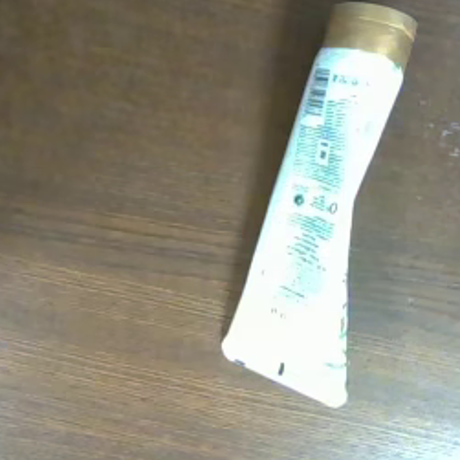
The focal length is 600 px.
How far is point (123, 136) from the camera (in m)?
0.35
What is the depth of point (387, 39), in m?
0.31
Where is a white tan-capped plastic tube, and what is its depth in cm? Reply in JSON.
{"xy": [288, 328], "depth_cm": 32.4}
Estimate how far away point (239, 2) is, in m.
0.36
